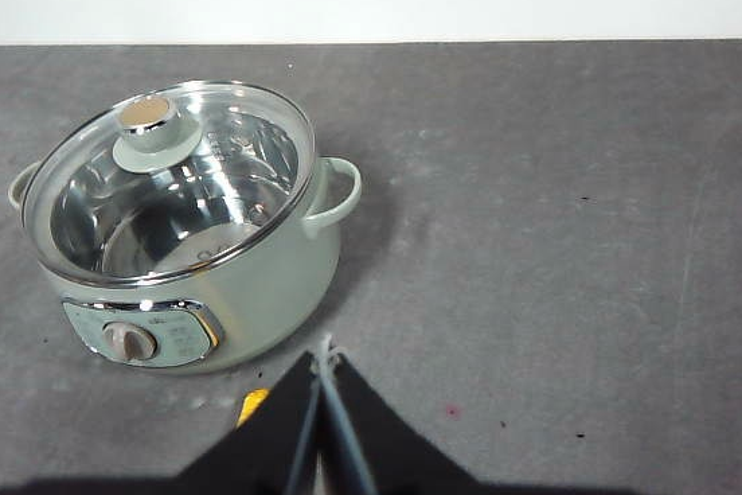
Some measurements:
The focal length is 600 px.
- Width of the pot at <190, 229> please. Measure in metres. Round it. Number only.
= 0.23
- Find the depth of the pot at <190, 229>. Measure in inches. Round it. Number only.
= 24
